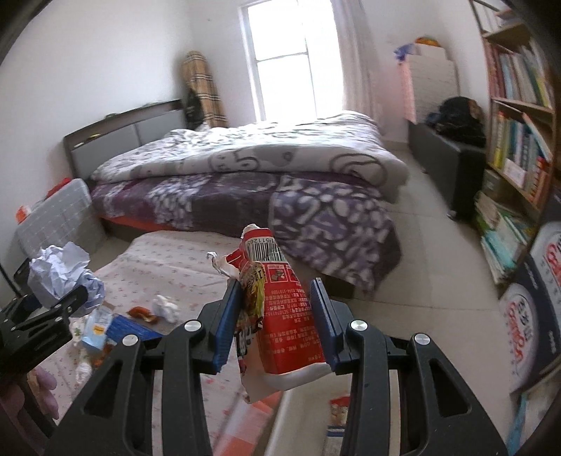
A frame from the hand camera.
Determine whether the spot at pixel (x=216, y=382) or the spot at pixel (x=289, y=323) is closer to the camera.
the spot at pixel (x=289, y=323)
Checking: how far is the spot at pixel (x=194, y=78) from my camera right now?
approx. 201.6 cm
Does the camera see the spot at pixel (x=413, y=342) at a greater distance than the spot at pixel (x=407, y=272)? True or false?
false
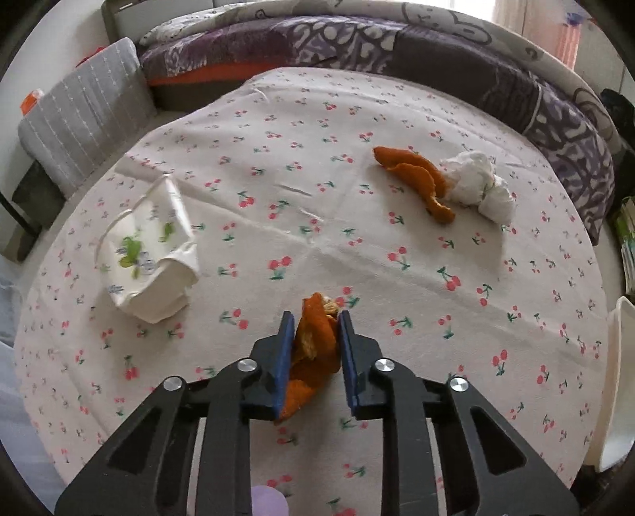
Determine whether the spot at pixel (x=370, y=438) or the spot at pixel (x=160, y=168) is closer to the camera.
the spot at pixel (x=370, y=438)
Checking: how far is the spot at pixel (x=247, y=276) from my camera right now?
approx. 14.8 cm
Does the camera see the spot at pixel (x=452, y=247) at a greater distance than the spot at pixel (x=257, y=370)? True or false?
true
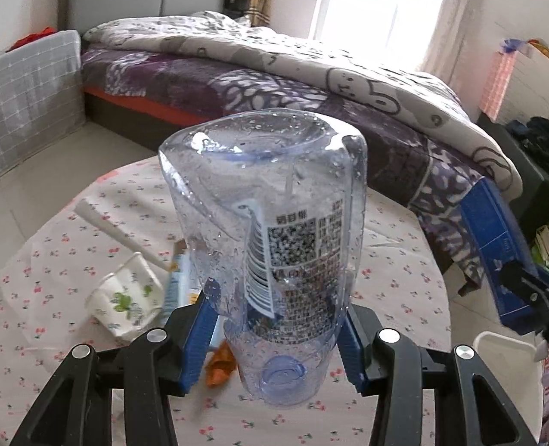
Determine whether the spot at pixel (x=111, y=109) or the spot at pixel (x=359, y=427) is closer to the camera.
the spot at pixel (x=359, y=427)
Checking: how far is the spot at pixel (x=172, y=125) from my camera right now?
approx. 75.8 cm
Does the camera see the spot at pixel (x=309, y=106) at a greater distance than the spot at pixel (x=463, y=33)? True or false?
false
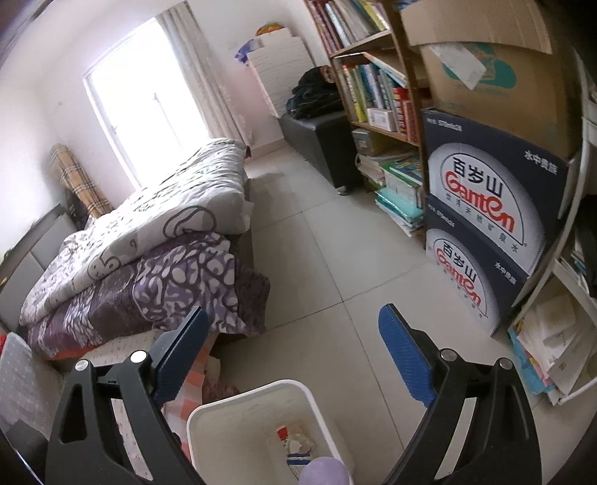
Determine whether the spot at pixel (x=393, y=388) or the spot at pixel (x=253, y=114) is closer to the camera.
the spot at pixel (x=393, y=388)
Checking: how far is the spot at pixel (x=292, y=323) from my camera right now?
approx. 69.0 cm
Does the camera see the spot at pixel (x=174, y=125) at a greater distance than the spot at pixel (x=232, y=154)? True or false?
true
